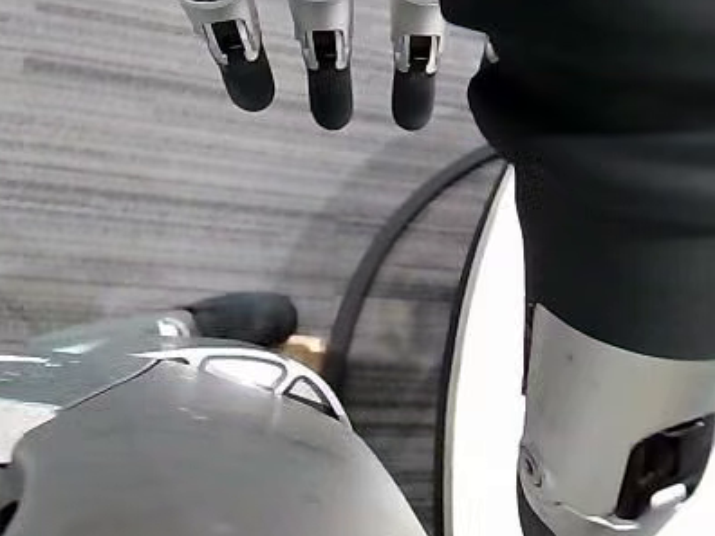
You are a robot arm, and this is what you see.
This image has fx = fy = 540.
Question: Checking: how far is the point at <566, 477> from the point at <396, 231> (inches)? Use a full sentence.
Answer: The estimated distance from the point at <396, 231> to the point at <566, 477> is 20.1 inches.

Question: From the camera, how far is the point at <298, 314> (inches)? Tell me briefly.
Answer: The point at <298, 314> is at a depth of 21.8 inches.

Question: how far away is the point at <20, 190> from the point at <392, 408>
(in inches) Use a full sentence.
Answer: The distance separating the point at <392, 408> and the point at <20, 190> is roughly 16.4 inches.

Question: I need to know if the point at <396, 231> is closer than 50 inches to the camera. True or false?
Answer: True

Question: Quick one: the point at <399, 73> or the point at <392, 408>, which is farther out from the camera? Use a full sentence.
Answer: Looking at the point at <392, 408> and the point at <399, 73>, the one further back is the point at <392, 408>.

Question: Checking: how far is the point at <20, 190> from my camera right now (inches)? Answer in a sentence.
Answer: The camera's distance to the point at <20, 190> comes out to 21.2 inches.

